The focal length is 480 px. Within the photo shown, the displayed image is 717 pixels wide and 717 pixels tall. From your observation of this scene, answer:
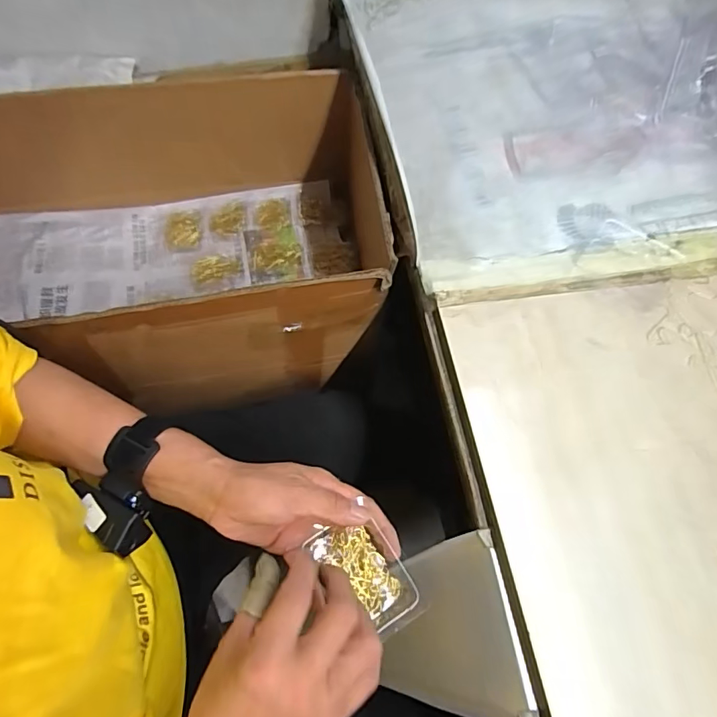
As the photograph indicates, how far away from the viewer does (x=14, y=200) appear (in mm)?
635

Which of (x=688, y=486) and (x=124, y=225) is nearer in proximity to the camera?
(x=688, y=486)

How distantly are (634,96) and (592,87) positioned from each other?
0.133 feet

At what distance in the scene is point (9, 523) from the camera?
0.22 meters

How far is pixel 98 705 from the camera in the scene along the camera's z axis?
0.24 meters

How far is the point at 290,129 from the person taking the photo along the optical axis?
25.61 inches

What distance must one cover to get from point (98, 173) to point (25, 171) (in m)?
0.09

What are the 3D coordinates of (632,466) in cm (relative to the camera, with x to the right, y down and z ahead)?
(19.4, 8.0, 36.8)

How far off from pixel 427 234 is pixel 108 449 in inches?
12.99

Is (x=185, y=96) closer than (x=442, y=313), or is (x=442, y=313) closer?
(x=442, y=313)

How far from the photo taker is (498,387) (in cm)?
39.6

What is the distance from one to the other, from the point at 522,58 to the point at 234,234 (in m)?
0.41

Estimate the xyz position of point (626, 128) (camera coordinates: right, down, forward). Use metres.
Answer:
(0.256, -0.224, 0.517)

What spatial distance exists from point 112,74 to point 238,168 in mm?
201

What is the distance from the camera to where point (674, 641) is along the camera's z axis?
0.32 meters

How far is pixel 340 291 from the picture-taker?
459 millimetres

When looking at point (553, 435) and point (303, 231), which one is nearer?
point (553, 435)

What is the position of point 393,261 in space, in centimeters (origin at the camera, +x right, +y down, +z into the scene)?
(2.8, -9.1, 46.8)

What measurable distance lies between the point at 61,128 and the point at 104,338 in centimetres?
32.6

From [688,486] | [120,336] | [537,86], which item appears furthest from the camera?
[537,86]

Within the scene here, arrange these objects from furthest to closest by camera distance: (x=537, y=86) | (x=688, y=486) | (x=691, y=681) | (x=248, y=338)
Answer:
(x=537, y=86), (x=248, y=338), (x=688, y=486), (x=691, y=681)

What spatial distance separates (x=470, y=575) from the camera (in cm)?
35.9

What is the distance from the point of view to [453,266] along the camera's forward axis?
442mm
